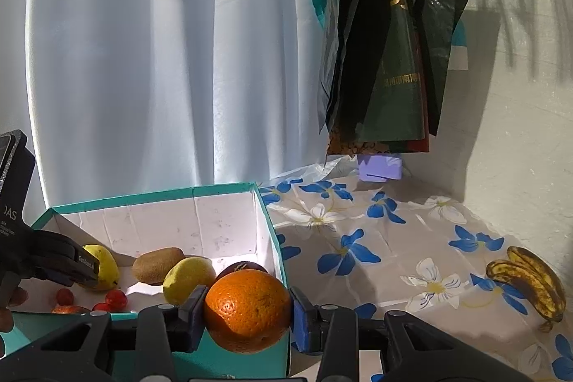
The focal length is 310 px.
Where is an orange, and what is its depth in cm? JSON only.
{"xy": [247, 307], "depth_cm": 11.4}
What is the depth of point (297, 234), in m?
0.467
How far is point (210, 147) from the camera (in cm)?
59.4
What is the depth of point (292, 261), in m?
0.413
